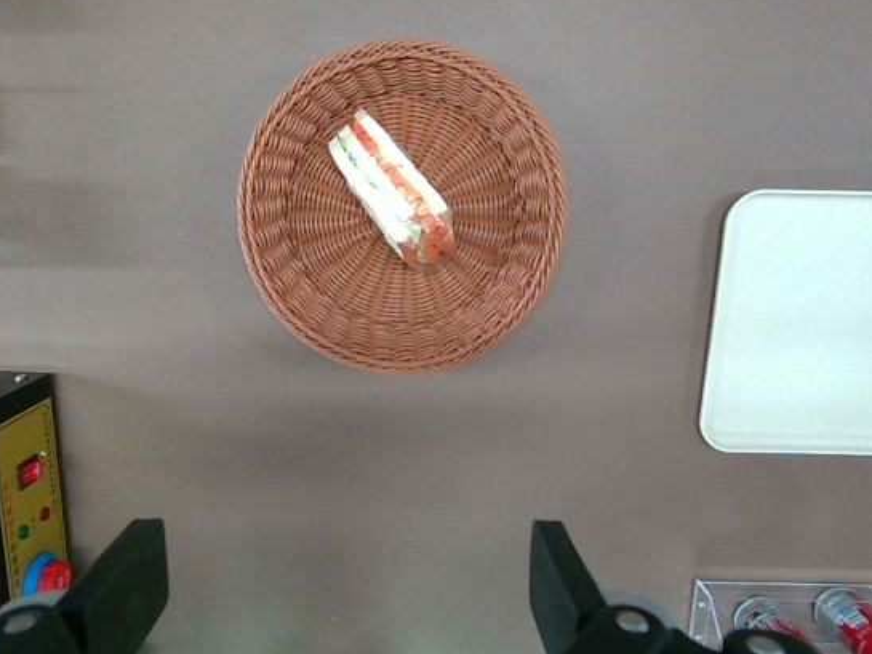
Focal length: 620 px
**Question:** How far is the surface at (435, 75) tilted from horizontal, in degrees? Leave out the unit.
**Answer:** 62

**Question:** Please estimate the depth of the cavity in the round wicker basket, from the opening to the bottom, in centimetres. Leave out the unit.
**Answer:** 5.1

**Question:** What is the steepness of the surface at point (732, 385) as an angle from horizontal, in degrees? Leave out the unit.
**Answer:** 0

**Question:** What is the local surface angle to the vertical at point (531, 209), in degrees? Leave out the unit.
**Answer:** 32

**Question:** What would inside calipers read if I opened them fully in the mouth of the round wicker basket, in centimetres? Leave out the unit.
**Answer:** 27.3

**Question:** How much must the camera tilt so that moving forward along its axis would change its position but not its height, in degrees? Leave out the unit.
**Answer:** 78

